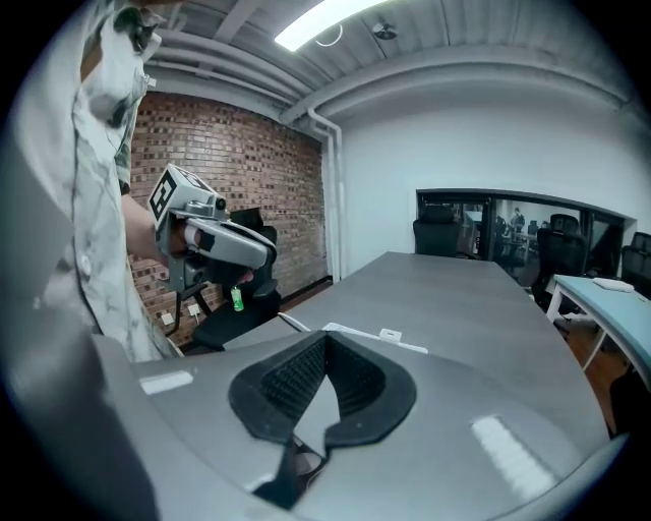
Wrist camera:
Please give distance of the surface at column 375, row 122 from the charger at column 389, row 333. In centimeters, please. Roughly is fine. 221 centimeters
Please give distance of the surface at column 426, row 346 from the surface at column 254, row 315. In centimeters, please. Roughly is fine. 92 centimeters
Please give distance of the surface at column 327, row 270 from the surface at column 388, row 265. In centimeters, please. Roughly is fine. 169 centimeters
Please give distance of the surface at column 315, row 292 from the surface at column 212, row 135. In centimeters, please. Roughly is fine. 211 centimeters
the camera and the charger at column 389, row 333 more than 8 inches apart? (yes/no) Yes
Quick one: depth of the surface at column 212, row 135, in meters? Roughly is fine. 0.93 meters
